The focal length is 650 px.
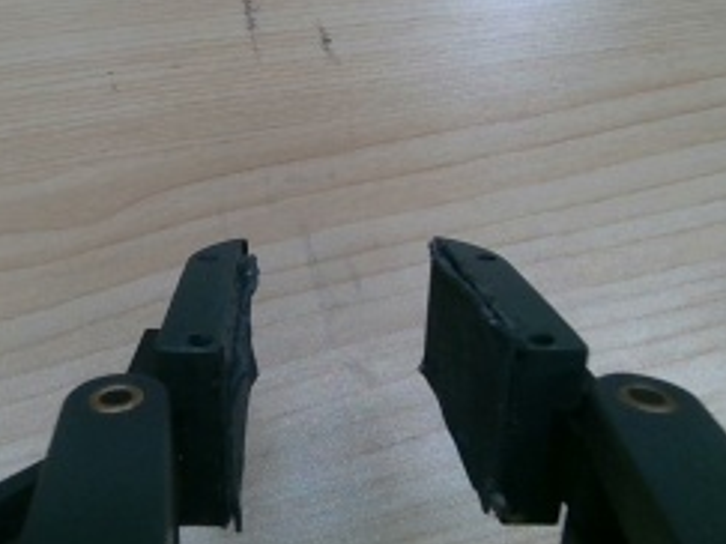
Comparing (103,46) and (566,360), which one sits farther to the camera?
(103,46)

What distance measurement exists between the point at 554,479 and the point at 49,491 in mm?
58

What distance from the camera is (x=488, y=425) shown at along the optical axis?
8.4 centimetres

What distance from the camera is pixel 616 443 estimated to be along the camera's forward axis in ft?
0.226

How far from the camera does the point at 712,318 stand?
0.528 ft

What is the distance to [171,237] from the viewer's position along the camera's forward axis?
0.152 meters

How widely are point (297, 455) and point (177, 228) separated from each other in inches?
2.42

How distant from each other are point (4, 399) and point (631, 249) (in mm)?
149

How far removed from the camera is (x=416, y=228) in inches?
6.39

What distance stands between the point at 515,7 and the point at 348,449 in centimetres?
14.8

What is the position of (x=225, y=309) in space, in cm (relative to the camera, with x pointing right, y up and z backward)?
(-1.8, -0.5, -8.2)

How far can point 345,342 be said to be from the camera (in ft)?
0.478

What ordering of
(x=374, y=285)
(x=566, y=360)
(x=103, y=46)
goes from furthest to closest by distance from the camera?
(x=103, y=46)
(x=374, y=285)
(x=566, y=360)

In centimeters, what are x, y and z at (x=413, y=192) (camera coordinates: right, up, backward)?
(1.2, 2.0, -16.8)

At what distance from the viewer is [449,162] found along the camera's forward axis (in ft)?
0.569

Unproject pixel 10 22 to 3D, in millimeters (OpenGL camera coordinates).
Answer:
(-106, 76, -180)

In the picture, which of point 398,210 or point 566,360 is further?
point 398,210

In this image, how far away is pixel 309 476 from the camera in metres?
0.131

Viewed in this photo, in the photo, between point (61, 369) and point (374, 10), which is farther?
point (374, 10)

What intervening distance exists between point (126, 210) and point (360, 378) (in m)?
0.070

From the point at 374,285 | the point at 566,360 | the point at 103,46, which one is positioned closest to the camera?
the point at 566,360

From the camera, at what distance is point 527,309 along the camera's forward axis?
85 mm
